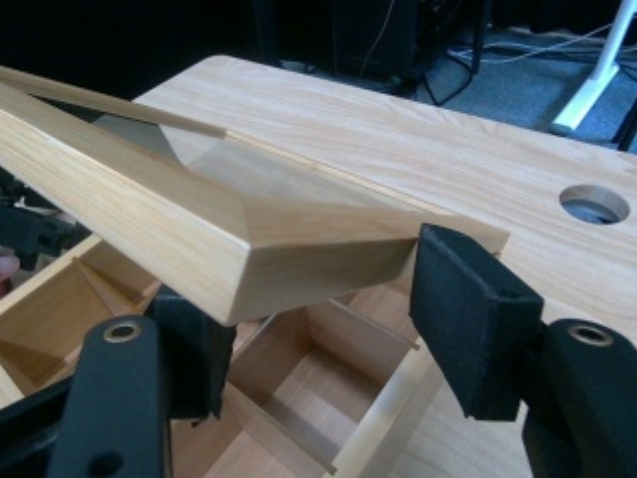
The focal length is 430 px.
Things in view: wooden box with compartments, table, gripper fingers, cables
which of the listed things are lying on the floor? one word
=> Cables
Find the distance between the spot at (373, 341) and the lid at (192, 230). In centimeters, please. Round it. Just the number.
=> 19
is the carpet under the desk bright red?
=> No, the carpet is blue-grey.
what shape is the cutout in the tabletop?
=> The cutout is round.
